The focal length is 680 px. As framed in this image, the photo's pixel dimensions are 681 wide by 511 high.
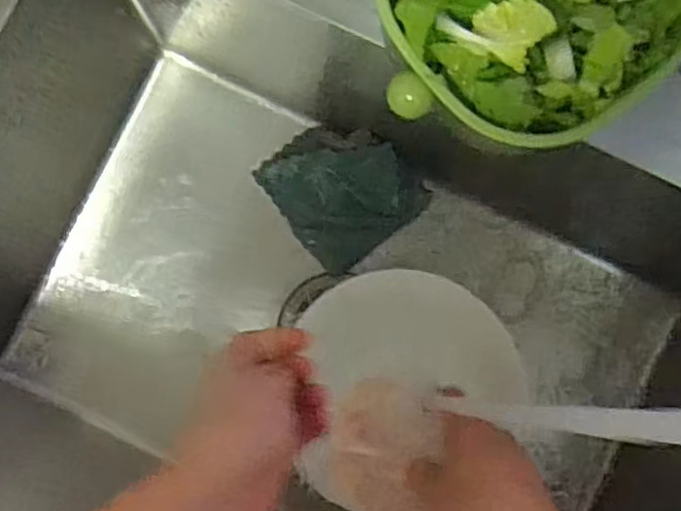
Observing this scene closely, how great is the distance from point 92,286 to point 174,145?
0.481ft

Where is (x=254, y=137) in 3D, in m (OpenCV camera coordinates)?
(-0.079, -0.108, 0.617)

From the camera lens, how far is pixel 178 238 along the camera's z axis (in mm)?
617

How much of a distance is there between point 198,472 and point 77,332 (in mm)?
352

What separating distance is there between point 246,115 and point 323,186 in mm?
97

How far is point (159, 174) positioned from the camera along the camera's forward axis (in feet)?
2.011

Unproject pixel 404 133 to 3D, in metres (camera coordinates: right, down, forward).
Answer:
(0.055, -0.106, 0.586)

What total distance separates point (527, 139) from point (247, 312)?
34.3 cm

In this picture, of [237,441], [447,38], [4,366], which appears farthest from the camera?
[4,366]

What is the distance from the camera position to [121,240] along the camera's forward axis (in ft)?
1.999

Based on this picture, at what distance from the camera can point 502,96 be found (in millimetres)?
335

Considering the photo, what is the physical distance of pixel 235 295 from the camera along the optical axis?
0.614 metres

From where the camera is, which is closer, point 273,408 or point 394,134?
point 273,408

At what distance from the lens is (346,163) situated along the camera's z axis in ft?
1.960

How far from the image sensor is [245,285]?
2.017ft

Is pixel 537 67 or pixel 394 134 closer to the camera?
pixel 537 67

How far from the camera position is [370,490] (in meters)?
0.467

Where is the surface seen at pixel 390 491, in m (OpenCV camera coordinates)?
(0.034, 0.160, 0.461)

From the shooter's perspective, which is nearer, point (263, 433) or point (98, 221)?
point (263, 433)

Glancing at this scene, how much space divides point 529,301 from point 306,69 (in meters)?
0.289

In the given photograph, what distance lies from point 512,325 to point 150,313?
1.076ft

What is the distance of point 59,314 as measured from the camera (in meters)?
0.594

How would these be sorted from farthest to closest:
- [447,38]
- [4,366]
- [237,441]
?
[4,366] → [447,38] → [237,441]
